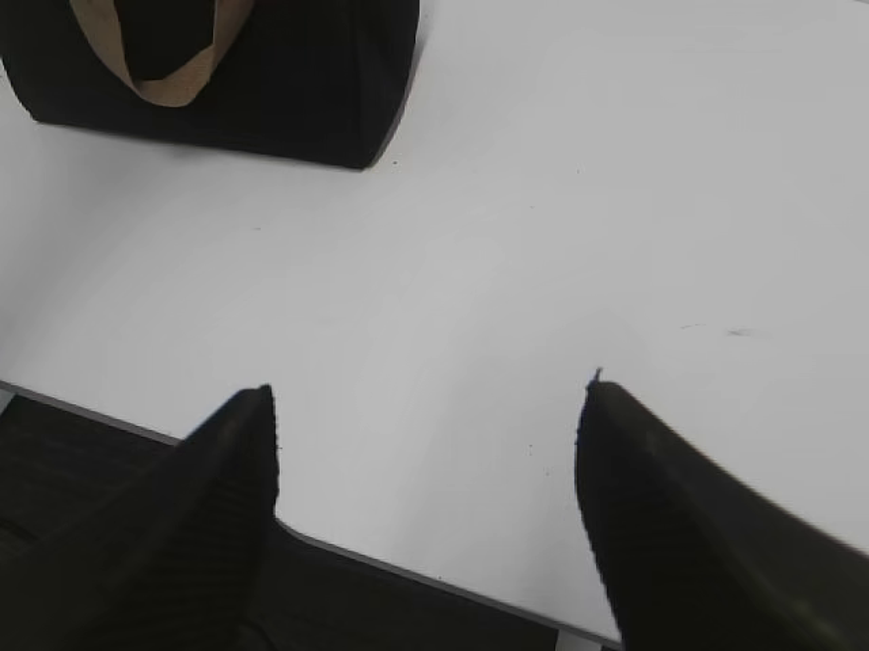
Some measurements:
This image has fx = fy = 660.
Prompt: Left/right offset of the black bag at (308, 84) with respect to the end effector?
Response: 67 mm left.

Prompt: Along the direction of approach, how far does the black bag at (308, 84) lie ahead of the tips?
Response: About 320 mm.

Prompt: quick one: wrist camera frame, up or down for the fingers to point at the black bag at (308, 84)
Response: Up.

